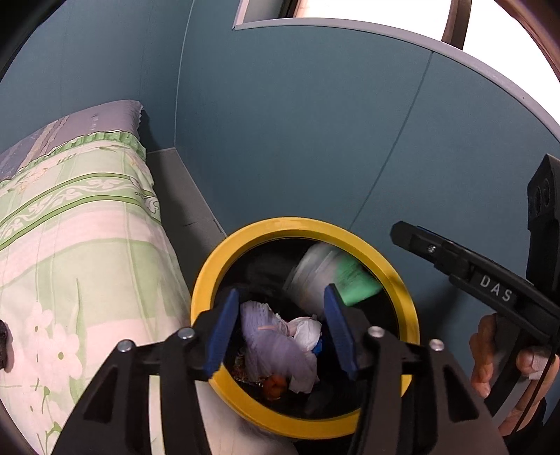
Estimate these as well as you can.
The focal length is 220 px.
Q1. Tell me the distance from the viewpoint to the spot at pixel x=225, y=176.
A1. ~80 centimeters

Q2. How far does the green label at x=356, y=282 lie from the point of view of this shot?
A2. ~31 centimeters

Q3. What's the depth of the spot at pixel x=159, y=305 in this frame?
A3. ~21 centimeters

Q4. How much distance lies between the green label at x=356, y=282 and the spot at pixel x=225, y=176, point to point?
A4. ~67 centimeters

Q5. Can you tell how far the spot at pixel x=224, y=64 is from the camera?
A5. ~58 centimeters

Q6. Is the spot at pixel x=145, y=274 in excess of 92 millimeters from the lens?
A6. Yes

